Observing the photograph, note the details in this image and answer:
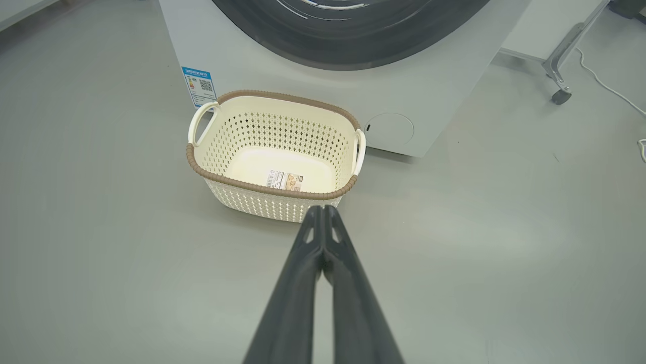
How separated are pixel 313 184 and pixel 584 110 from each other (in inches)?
44.92

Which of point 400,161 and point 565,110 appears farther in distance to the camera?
point 565,110

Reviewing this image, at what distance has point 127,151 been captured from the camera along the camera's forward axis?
0.546 m

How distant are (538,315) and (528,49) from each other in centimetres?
99.1

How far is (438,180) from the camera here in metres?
0.604

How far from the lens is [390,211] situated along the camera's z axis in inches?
21.14

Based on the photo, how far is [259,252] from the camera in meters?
0.453

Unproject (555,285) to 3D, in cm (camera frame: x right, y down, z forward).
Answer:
(48.4, 22.5, 48.6)

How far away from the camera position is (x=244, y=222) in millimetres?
483

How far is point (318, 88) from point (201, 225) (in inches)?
13.89

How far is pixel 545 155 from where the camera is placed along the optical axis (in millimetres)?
718

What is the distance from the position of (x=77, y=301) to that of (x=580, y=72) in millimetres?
1936

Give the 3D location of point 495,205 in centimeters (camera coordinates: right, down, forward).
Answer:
(41.6, 7.0, 58.3)

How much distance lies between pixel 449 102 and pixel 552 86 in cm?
90.9

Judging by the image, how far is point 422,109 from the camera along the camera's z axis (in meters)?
0.491

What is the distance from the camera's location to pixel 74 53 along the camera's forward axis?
2.405 ft

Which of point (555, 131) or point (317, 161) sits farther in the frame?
point (555, 131)

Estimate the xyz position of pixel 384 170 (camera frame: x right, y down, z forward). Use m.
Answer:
(0.152, -0.014, 0.601)

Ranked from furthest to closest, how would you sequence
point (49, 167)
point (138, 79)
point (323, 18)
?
point (138, 79), point (49, 167), point (323, 18)

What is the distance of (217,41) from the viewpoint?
45.1cm

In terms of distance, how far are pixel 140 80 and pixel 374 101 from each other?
2.194 ft

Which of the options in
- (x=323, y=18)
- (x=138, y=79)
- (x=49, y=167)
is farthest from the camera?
(x=138, y=79)

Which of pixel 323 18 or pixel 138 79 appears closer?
pixel 323 18
